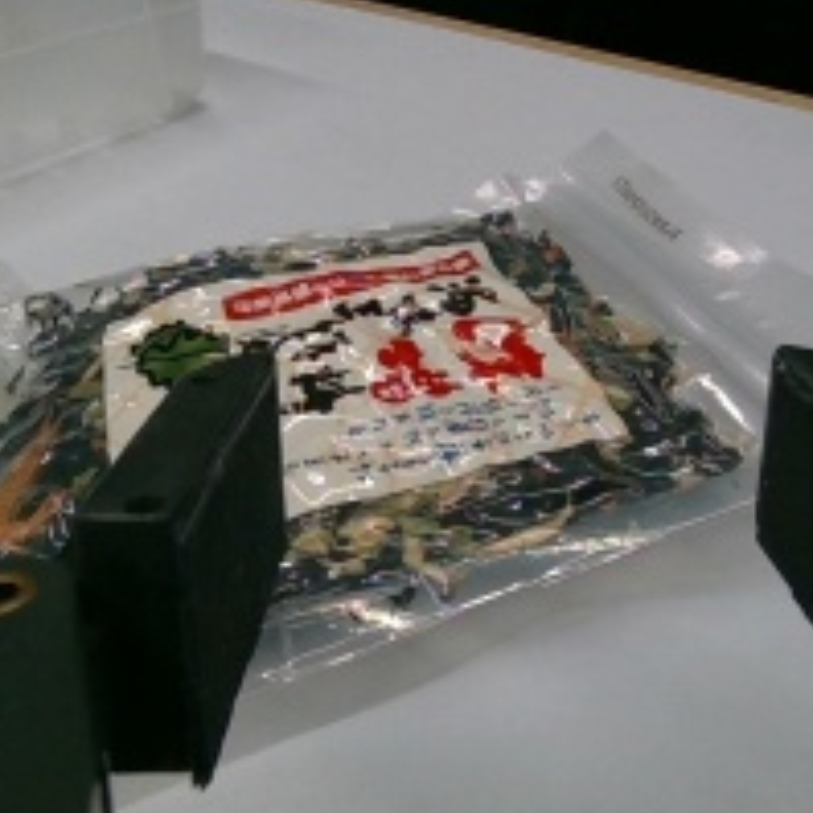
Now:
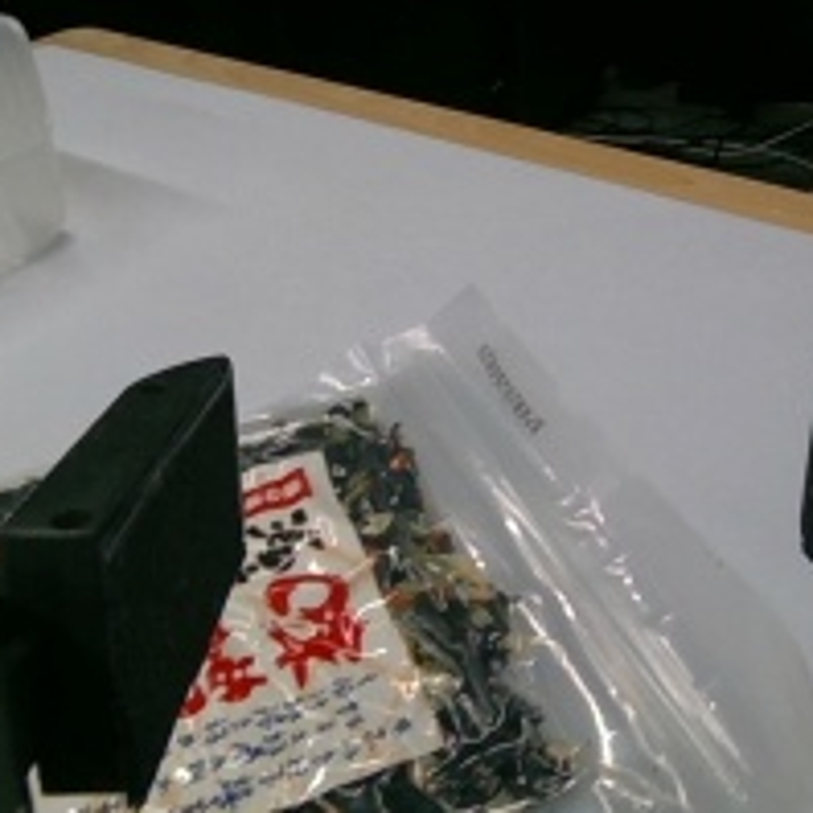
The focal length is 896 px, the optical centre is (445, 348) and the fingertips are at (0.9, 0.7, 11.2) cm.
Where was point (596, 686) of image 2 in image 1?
[753, 401]
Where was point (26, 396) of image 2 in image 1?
[186, 212]
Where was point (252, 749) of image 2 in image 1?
[460, 426]
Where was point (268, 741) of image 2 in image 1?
[473, 422]
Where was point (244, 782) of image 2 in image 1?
[457, 445]
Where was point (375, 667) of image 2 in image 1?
[558, 381]
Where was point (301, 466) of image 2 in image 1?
[467, 249]
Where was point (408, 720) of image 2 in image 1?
[595, 415]
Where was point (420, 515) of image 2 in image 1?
[579, 289]
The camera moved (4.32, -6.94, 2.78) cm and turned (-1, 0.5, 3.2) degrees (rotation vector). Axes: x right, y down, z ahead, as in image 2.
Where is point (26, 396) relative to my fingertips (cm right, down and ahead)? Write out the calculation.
Match in image 1: (186, 212)
Lens distortion: small
With the camera's turn undone = (186, 212) rotated by (1, -0.5, -3.2) degrees = (169, 211)
Shift in y = 211 - 396 = -185 px
Pixels from centre = 211 - 348 = -137 px
Depth = (focal length * move down - pixels from centre * move ahead) / shift = (896 * (-6.94) - (-137) * 2.78) / (-185) = (-6218.24 - (-380.86)) / (-185) = -5837.38 / (-185) = 31.6 cm
Right of the camera = (x - centre x) * depth / focal length = (26 - 445) * 31.6 / 896 = -14.8 cm
Down from the camera = (y - centre y) * depth / focal length = (396 - 348) * 31.6 / 896 = 1.7 cm
From the fingertips = (right, down, depth) - fingertips = (-14.8, 1.7, 31.6) - (0.9, 0.7, 11.2) = (-15.7, 1.0, 20.4) cm
Between the fingers? no
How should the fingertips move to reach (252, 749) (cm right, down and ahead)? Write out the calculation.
Match in image 1: (460, 426)
Lens distortion: small
With the camera's turn undone = (460, 426) rotated by (1, -0.5, -3.2) degrees = (456, 410)
Shift in y = 410 - 749 = -339 px
Pixels from centre = 410 - 348 = 62 px
Depth = (focal length * move down - pixels from centre * move ahead) / shift = (896 * (-6.94) - 62 * 2.78) / (-339) = (-6218.24 - 172.36) / (-339) = -6390.6 / (-339) = 18.9 cm
Right of the camera = (x - centre x) * depth / focal length = (252 - 445) * 18.9 / 896 = -4.1 cm
Down from the camera = (y - centre y) * depth / focal length = (749 - 348) * 18.9 / 896 = 8.5 cm
From the fingertips = (right, down, depth) - fingertips = (-4.1, 8.5, 18.9) - (0.9, 0.7, 11.2) = (-5.0, 7.8, 7.7) cm
Between the fingers? no
